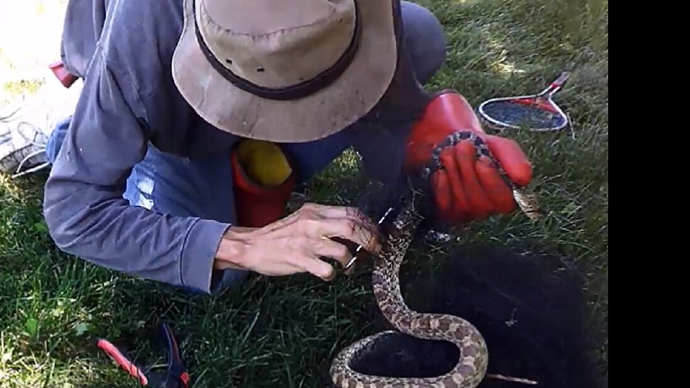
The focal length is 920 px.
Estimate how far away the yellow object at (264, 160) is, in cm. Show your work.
Opposite edges: (240, 163), (289, 163)
Actual size ≈ 7.9 cm
Size in pixels = 289 - 240 = 49 px
Distance = focal length · actual size / size in pixels = 920 · 7.9 / 49 = 148.3 cm
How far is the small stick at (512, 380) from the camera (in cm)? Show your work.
Opposite edges: (486, 375), (538, 383)
Actual size ≈ 8.2 cm
Size in pixels = √((538 - 486)² + (383 - 375)²) = 53 px
Distance = focal length · actual size / size in pixels = 920 · 8.2 / 53 = 142.3 cm
